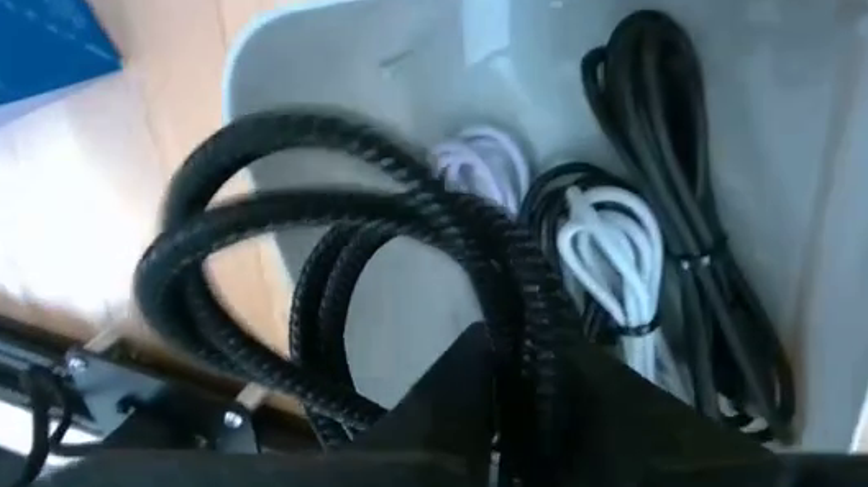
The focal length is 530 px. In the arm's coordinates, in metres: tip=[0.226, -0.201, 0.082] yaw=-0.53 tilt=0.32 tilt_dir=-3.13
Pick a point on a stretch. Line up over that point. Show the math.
Stretch: pixel (532, 343)
Spot straight below the gripper: (563, 192)
Error right in the image ≈ 0.006 m (measured in the arm's xy plane; from this camera angle, the point appears left of the landing spot)
Error up in the image ≈ 0.015 m (measured in the arm's xy plane; from this camera angle, the point appears below the landing spot)
Image right, in the arm's axes = (cos(yaw), sin(yaw)) = (cos(-0.53), sin(-0.53)) = (0.863, -0.506)
Image up, in the arm's axes = (-sin(yaw), cos(yaw)) = (0.506, 0.863)
Move = error right × image right + error up × image up = 0.006 × (0.863, -0.506) + 0.015 × (0.506, 0.863) = (0.013, 0.010) m
Goal = tip + move = (0.226, -0.201) + (0.013, 0.010) = (0.239, -0.191) m
Length of the move = √(0.013² + 0.010²) = 0.016 m
Lined up already (within 0.02 m)? 0.016 < 0.02, so yes
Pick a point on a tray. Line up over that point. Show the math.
Tray: pixel (852, 153)
Spot straight below the gripper: (563, 192)
Error right in the image ≈ 0.085 m
Error up in the image ≈ 0.019 m
Image right, in the arm's axes = (cos(yaw), sin(yaw)) = (cos(-0.53), sin(-0.53)) = (0.863, -0.506)
Image up, in the arm's axes = (-sin(yaw), cos(yaw)) = (0.506, 0.863)
Move = error right × image right + error up × image up = 0.085 × (0.863, -0.506) + 0.019 × (0.506, 0.863) = (0.083, -0.027) m
Goal = tip + move = (0.226, -0.201) + (0.083, -0.027) = (0.309, -0.228) m
Length of the move = √(0.083² + (-0.027)²) = 0.087 m
Lined up already (within 0.02 m)? 0.087 ≥ 0.02, so no
